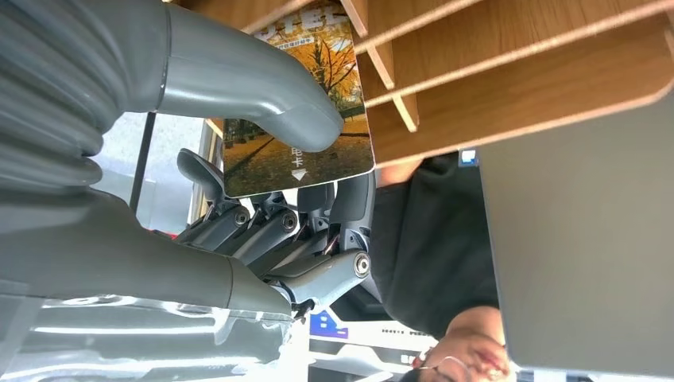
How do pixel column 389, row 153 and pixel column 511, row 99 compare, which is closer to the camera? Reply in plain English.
Of pixel column 389, row 153 and pixel column 511, row 99, the lower depth value goes to pixel column 511, row 99.

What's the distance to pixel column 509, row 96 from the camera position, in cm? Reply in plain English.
Looking through the camera, pixel column 509, row 96 is about 14.4 cm away.

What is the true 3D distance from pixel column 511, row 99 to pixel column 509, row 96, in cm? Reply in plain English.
As the crow flies, pixel column 511, row 99 to pixel column 509, row 96 is 0.2 cm.

